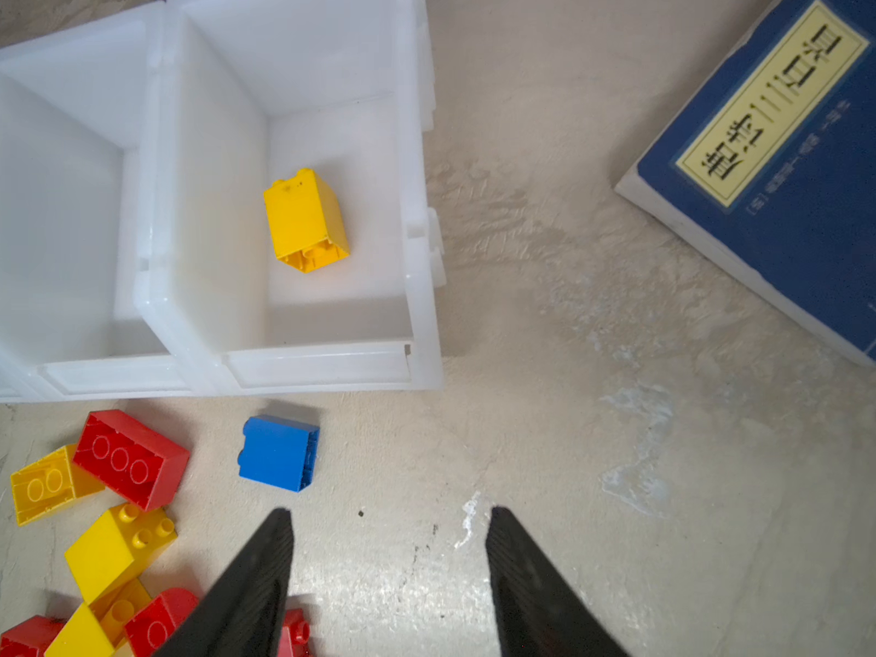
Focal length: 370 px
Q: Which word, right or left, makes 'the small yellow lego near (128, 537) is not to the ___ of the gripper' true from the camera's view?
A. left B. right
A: B
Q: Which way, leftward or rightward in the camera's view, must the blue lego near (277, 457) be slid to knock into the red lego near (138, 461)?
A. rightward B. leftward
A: B
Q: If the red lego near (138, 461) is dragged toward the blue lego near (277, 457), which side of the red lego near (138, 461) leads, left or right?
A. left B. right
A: B
